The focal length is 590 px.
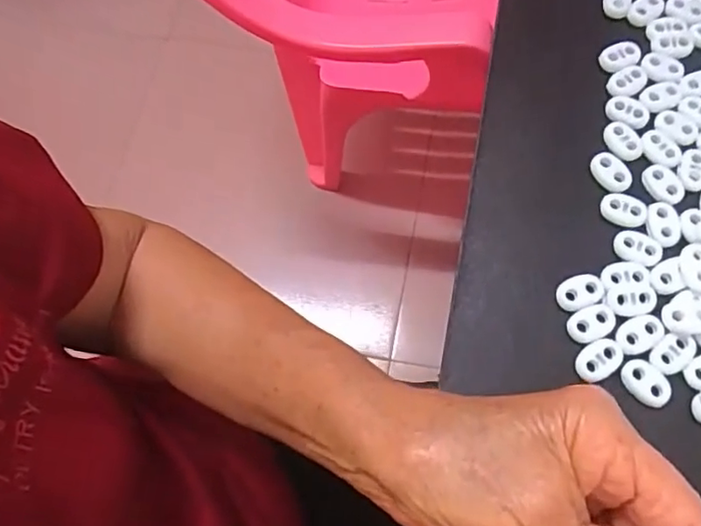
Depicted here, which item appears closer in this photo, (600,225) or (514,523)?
(514,523)

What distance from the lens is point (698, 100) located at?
29.0 cm

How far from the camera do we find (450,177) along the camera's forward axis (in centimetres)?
114.4

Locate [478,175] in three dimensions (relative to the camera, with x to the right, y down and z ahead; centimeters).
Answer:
(6.7, -4.5, 30.0)

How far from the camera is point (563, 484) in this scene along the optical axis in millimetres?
181

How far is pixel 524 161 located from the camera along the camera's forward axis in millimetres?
296

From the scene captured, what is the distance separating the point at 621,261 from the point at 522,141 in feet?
0.265

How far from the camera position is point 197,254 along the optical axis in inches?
12.72

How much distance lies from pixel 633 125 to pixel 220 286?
0.225 meters

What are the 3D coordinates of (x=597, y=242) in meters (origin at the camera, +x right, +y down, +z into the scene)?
(0.120, -0.010, 0.275)

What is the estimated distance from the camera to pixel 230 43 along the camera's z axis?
1.619 metres

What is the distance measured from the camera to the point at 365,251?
1.161 meters

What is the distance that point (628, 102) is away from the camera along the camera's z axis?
0.295m

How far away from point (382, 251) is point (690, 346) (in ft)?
2.910

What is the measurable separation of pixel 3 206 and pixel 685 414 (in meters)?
0.300

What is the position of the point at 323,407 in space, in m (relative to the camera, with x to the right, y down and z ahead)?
(-0.009, 0.054, 0.225)

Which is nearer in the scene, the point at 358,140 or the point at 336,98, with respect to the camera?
the point at 336,98

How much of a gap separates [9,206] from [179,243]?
3.46 inches

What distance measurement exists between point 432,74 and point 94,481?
2.046 ft

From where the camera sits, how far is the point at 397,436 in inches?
7.82

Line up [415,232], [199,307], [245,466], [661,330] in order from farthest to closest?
[415,232] → [245,466] → [199,307] → [661,330]

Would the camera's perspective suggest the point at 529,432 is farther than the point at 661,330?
No

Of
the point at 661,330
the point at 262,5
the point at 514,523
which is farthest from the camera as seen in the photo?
the point at 262,5
